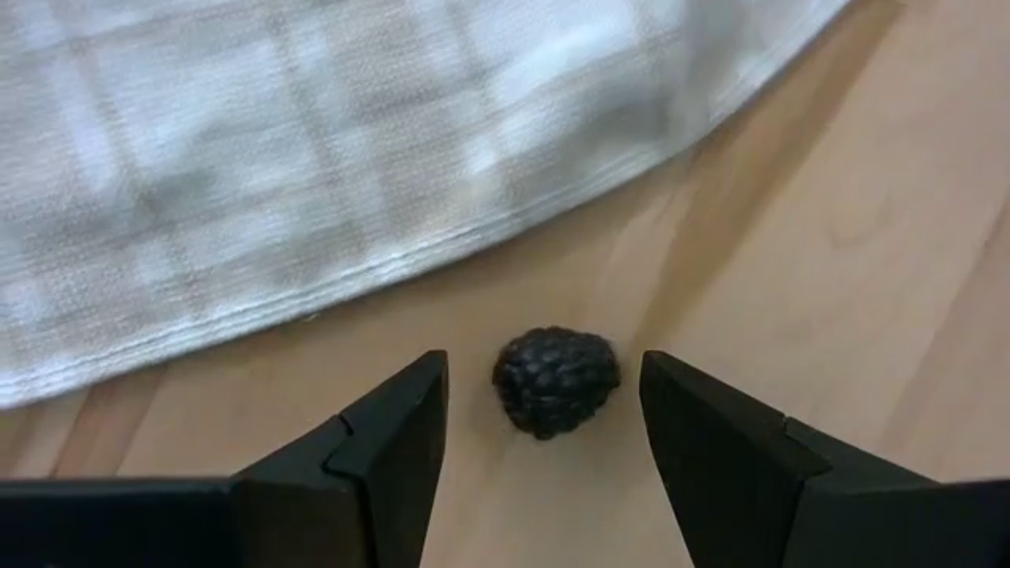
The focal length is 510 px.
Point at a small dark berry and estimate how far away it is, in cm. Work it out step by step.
Position in the image: (556, 379)
Edge pixels: (502, 405), (613, 349)
Span in pixels = √((613 - 502)² + (405 - 349)²) = 124 px
True span ≈ 2.8 cm
Depth = focal length × true span / span in pixels = 510 × 2.8 / 124 = 11.5 cm
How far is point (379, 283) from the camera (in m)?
0.112
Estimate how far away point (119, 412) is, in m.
0.110
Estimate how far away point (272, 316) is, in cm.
10.9
